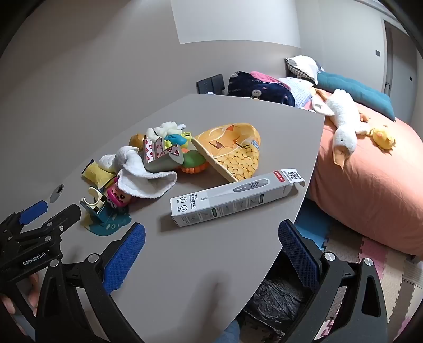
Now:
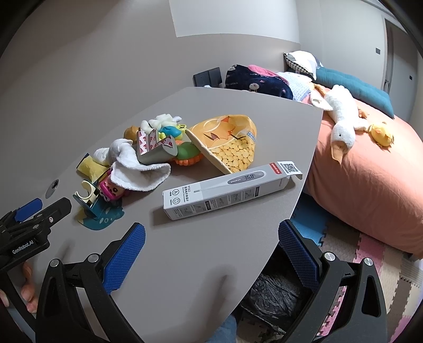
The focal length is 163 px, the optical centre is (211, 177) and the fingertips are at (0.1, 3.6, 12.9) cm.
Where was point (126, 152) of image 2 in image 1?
[133, 159]
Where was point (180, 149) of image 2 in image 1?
[186, 158]
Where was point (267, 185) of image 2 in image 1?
[271, 192]
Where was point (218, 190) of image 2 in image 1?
[224, 198]
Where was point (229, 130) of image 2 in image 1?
[234, 138]
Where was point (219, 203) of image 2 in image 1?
[225, 210]
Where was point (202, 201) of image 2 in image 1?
[209, 208]
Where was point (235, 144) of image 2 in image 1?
[240, 152]
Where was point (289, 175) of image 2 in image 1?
[292, 183]
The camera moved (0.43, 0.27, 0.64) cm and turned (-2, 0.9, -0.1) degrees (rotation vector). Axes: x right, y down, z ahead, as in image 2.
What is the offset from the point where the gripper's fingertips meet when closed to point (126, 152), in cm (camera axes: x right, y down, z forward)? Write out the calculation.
Same point in image 1: (133, 159)
Lens distortion: too large to triangulate
Depth by eye ≈ 21.1 cm
Right of the camera ≈ -12.3 cm
Down from the camera ≈ -3.6 cm
Offset = (right, down, depth) - fingertips = (-12.3, -3.6, 21.1) - (0.1, 3.6, 12.9) = (-12.4, -7.2, 8.2) cm
Would the fingertips close on that exact spot? no
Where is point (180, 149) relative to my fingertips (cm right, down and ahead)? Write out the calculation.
Same point in image 1: (186, 158)
Lens distortion: small
With the camera's turn undone = (186, 158) rotated by (2, -0.9, 0.1) degrees = (183, 152)
Parallax in x = 183 - 180 = 3 px, too small to triangulate
Depth by eye ≈ 22.2 cm
Right of the camera = (x - centre x) · depth / focal length = (180 - 211) · 22.2 / 163 = -4.2 cm
Down from the camera = (y - centre y) · depth / focal length = (149 - 177) · 22.2 / 163 = -3.8 cm
Offset = (right, down, depth) - fingertips = (-4.2, -3.8, 22.2) - (0.1, 3.6, 12.9) = (-4.3, -7.4, 9.3) cm
Would the fingertips close on that exact spot? no
